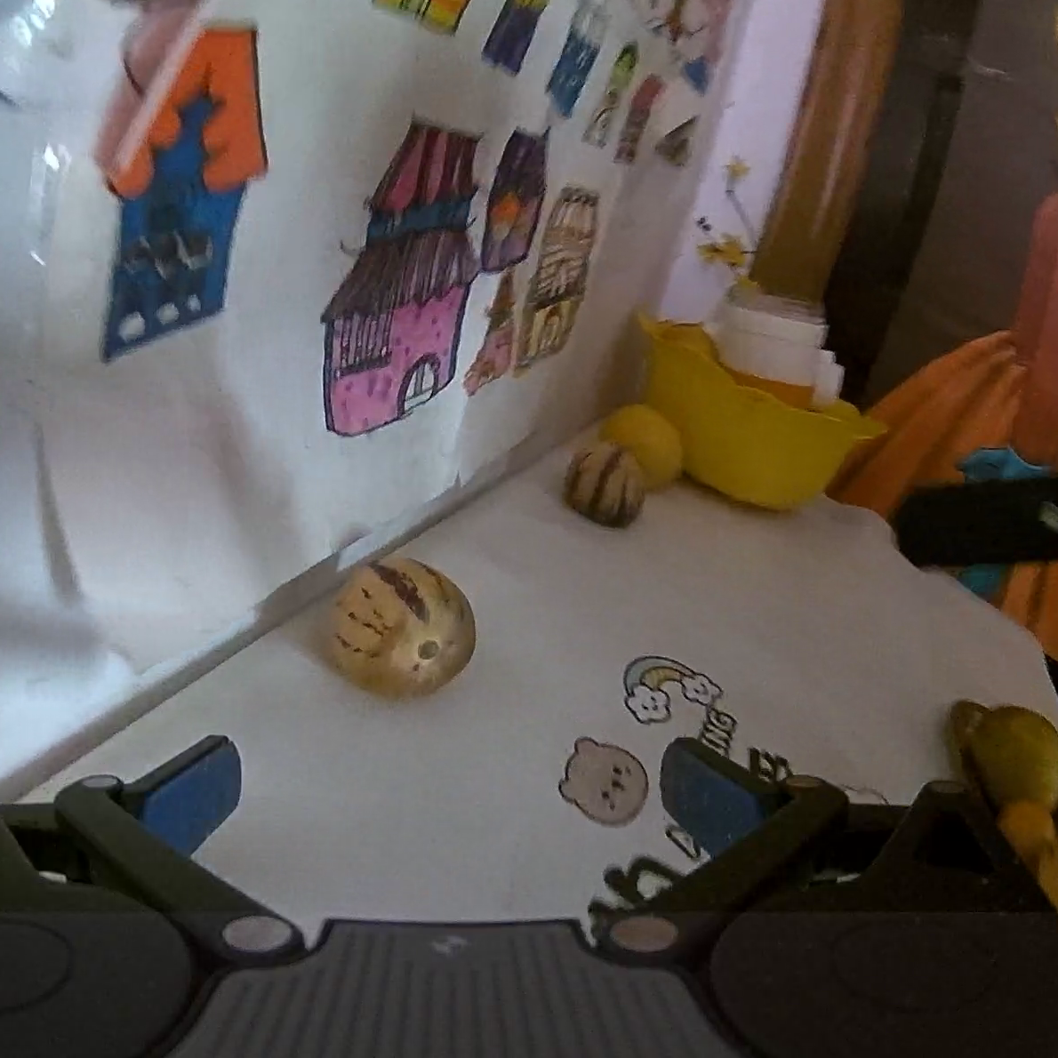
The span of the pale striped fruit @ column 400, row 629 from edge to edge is 51 millimeters.
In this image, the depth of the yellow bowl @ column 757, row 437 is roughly 416 millimeters.
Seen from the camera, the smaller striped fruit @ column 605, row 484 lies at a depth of 375 millimeters.
